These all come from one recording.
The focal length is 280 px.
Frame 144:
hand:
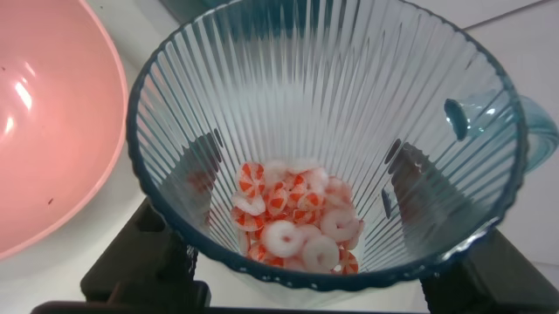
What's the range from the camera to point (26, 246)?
Roughly 11.6 cm
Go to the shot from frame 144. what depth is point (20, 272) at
Roughly 16.5 cm
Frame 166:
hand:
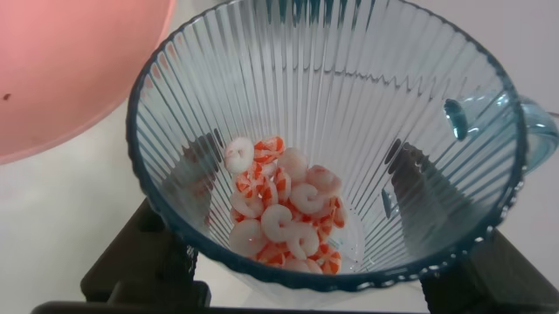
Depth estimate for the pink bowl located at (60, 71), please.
Roughly 11.1 cm
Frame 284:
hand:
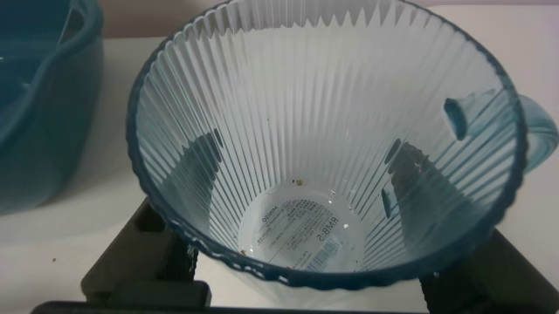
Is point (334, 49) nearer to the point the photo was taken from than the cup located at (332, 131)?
Yes
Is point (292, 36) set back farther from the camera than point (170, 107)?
Yes
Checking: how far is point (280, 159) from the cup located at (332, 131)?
Roughly 3.3 cm
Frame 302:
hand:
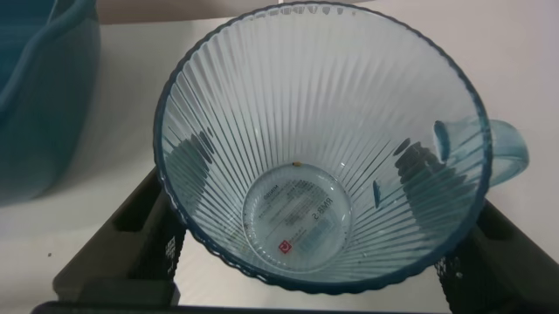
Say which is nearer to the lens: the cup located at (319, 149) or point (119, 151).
The cup located at (319, 149)
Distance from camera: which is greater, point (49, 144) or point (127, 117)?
Point (127, 117)
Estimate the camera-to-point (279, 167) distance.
Roughly 16.3 cm
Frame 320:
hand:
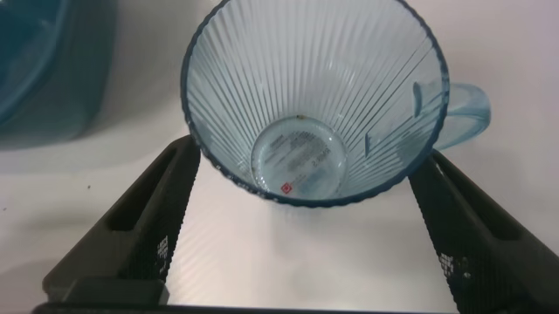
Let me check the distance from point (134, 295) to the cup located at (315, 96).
Roughly 12.2 cm
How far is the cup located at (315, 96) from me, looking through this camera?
Roughly 15.3 cm
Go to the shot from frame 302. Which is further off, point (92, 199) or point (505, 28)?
Point (505, 28)
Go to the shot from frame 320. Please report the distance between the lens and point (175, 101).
Roughly 21.0 cm
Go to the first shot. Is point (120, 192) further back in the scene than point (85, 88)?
Yes
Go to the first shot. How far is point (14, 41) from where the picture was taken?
Roughly 15.3 cm
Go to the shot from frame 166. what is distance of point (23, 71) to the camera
Roughly 10.8 cm
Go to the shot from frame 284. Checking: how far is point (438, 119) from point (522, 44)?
Roughly 24.4 cm
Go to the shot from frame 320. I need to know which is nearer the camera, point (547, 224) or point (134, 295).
Point (134, 295)
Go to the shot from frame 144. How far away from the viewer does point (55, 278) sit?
Roughly 17.6 cm
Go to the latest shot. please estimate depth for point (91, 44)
Roughly 18.2 cm
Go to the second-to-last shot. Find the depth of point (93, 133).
Roughly 19.6 cm
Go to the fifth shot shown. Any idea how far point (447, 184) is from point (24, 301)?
Roughly 24.2 cm
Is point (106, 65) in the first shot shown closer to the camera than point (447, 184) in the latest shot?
No
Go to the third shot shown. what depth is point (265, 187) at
Roughly 16.7 cm
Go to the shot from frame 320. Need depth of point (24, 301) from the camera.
Roughly 17.4 cm
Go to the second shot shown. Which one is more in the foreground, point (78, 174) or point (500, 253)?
Point (500, 253)
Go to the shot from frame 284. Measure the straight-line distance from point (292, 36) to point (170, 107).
Roughly 6.1 cm
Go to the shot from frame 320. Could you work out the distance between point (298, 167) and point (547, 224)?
Roughly 16.7 cm
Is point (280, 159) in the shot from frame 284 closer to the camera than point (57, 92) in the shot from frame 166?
No
